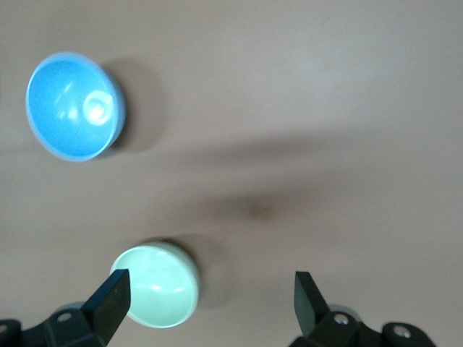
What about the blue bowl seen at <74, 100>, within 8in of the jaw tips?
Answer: No.
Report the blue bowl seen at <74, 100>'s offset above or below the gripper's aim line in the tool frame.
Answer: Up by 5.4in.
